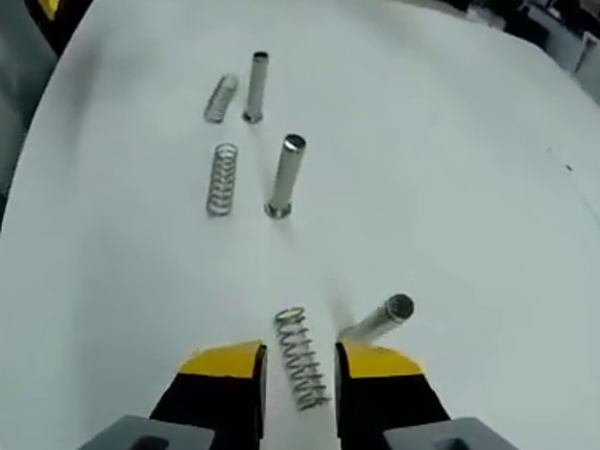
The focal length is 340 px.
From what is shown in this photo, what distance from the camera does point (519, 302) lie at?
0.204 meters

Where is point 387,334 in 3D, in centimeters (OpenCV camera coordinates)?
(4.8, 6.1, 17.5)

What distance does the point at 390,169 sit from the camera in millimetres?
254

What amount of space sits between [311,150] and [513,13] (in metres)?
4.709

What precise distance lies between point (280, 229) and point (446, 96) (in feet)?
0.953

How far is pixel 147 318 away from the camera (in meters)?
0.152

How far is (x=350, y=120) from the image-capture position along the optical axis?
28.1 cm

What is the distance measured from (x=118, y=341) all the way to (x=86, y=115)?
0.186m

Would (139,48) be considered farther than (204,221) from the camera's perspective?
Yes

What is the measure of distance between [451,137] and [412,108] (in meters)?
0.050

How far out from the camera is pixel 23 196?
0.170 meters

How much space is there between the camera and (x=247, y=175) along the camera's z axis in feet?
0.722

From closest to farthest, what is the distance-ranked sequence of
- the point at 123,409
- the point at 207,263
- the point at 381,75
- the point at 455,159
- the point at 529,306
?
the point at 123,409, the point at 207,263, the point at 529,306, the point at 455,159, the point at 381,75

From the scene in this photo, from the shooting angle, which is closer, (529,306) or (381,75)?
(529,306)

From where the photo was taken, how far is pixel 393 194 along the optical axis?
238 mm

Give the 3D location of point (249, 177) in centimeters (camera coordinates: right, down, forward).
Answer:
(-3.3, -3.1, 21.9)

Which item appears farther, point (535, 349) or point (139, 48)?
point (139, 48)

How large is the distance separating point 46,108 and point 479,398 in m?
0.385

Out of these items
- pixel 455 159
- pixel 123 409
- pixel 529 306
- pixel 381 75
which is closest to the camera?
pixel 123 409

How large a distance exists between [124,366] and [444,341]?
172mm

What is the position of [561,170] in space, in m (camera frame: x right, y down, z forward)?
(0.336, -0.061, 0.335)

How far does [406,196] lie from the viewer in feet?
0.786

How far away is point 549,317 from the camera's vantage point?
20.1 cm
